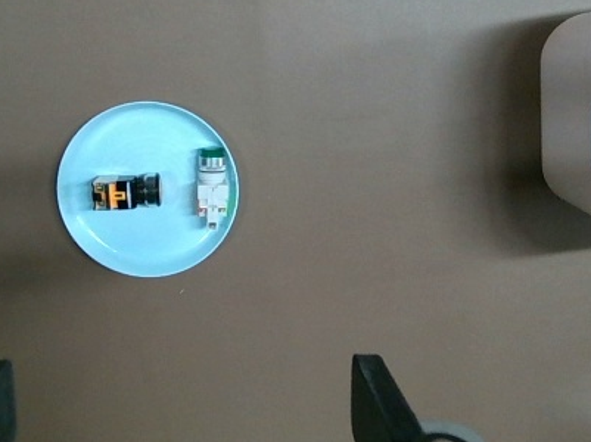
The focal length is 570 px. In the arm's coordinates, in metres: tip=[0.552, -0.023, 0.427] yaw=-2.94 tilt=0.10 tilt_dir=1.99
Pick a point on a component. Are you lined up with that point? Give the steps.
Component: at (212, 190)
Where the gripper would land: (203, 135)
Offset right in the image ≈ 0.008 m
Offset up in the image ≈ -0.051 m
Image right, in the arm's axes = (cos(yaw), sin(yaw)) = (cos(-2.94), sin(-2.94)) = (-0.980, -0.200)
Image up, in the arm's axes = (-sin(yaw), cos(yaw)) = (0.200, -0.980)
Move = offset right × image right + offset up × image up = 0.008 × (-0.980, -0.200) + (-0.051) × (0.200, -0.980) = (-0.018, 0.048) m
Target = tip + move = (0.552, -0.023) + (-0.018, 0.048) = (0.534, 0.025) m
Length of the move = √((-0.018)² + 0.048²) = 0.051 m
Lined up (within 0.02 m)? 0.051 ≥ 0.02, so no
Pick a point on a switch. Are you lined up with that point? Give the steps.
Switch: at (126, 193)
Where the gripper would land: (203, 135)
Offset right in the image ≈ -0.078 m
Offset up in the image ≈ -0.051 m
Image right, in the arm's axes = (cos(yaw), sin(yaw)) = (cos(-2.94), sin(-2.94)) = (-0.980, -0.200)
Image up, in the arm's axes = (-sin(yaw), cos(yaw)) = (0.200, -0.980)
Move = offset right × image right + offset up × image up = -0.078 × (-0.980, -0.200) + (-0.051) × (0.200, -0.980) = (0.066, 0.066) m
Target = tip + move = (0.552, -0.023) + (0.066, 0.066) = (0.618, 0.043) m
Length of the move = √(0.066² + 0.066²) = 0.093 m
Lined up (within 0.02 m)? 0.093 ≥ 0.02, so no
